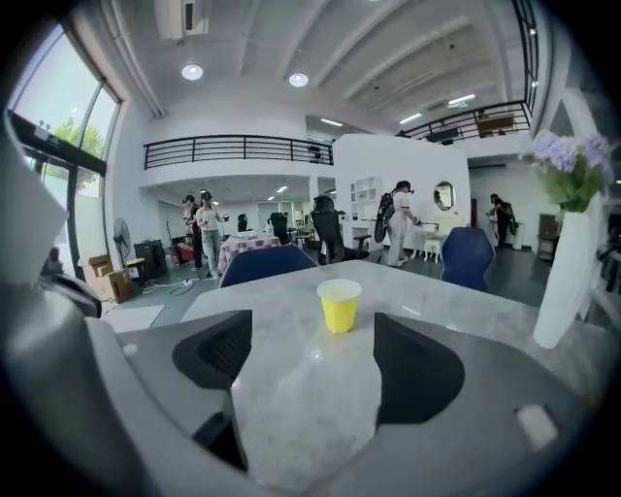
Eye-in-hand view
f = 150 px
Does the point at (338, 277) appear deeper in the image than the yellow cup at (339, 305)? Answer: yes
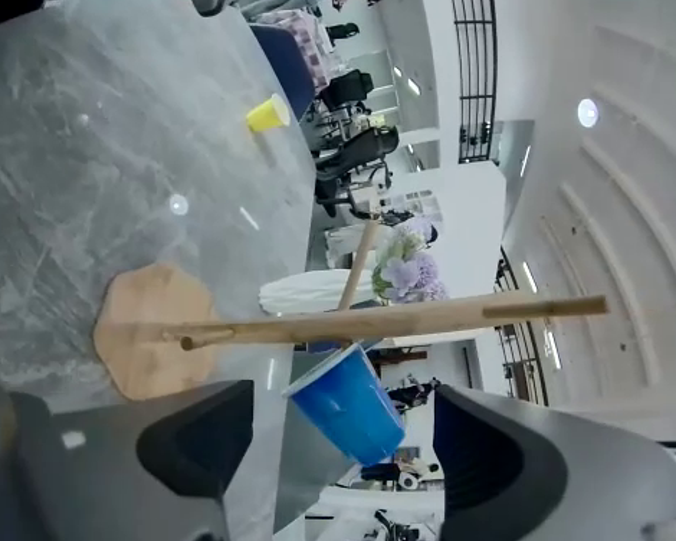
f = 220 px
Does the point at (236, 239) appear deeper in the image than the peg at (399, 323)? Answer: yes
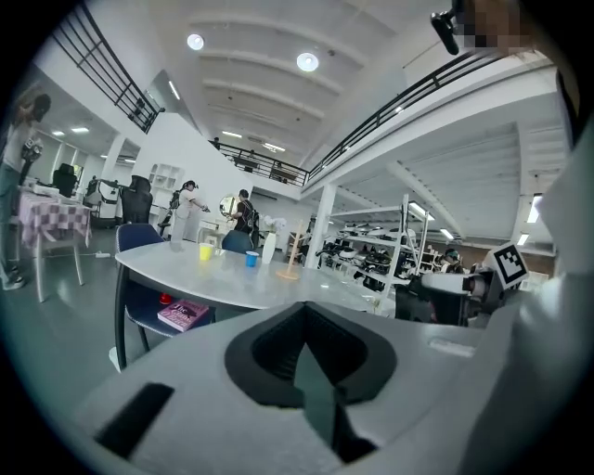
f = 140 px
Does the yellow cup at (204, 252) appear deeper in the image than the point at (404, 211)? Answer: no
